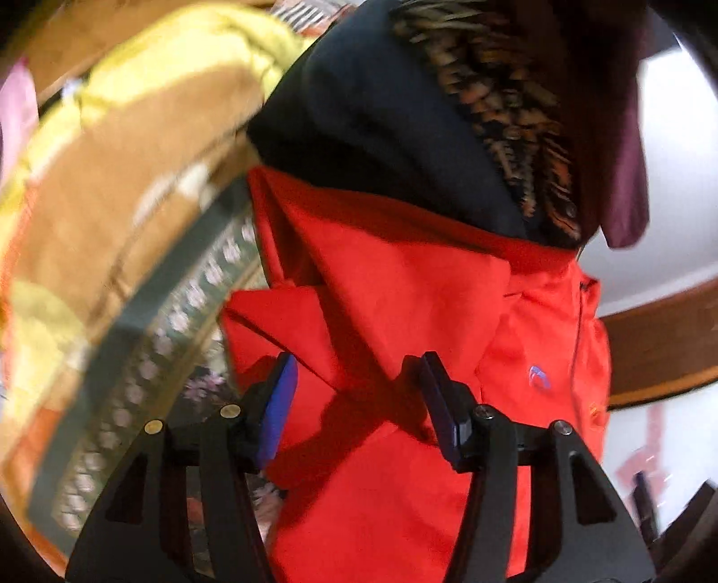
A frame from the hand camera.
In camera coordinates, the point at column 388, row 272 has a depth of 16 centimeters.
Measured from the camera, the point at column 434, row 375 is 10 centimeters away.
From the viewpoint of this photo, the point at column 150, row 287 is 13 centimeters away.
Out of the point at column 259, row 189 and the point at column 282, row 320, the one further from the camera is the point at column 259, row 189.
